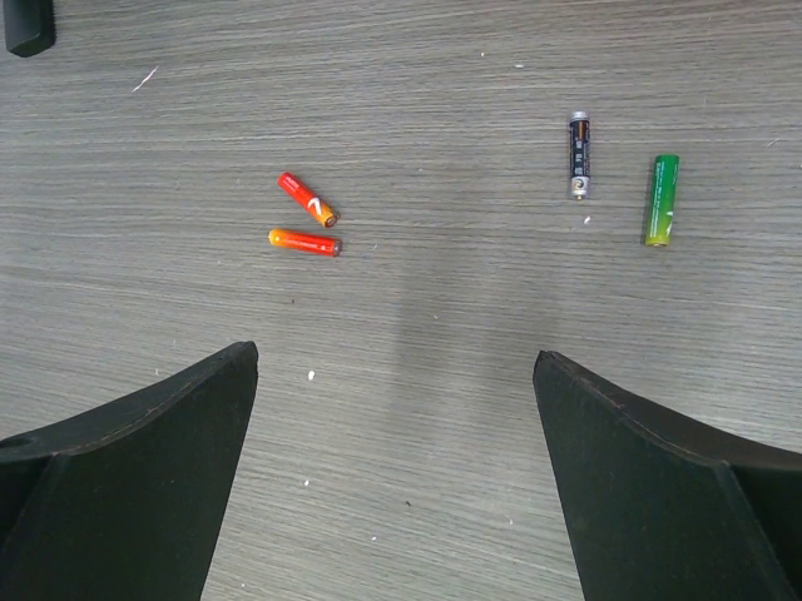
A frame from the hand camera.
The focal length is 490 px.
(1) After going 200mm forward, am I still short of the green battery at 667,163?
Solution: No
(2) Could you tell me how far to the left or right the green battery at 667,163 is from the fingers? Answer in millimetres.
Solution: Estimate: 125mm right.
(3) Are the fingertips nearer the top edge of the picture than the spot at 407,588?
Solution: Yes.
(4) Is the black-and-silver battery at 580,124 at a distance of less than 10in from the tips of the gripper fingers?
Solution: Yes
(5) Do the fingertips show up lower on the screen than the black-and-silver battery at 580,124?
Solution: Yes.
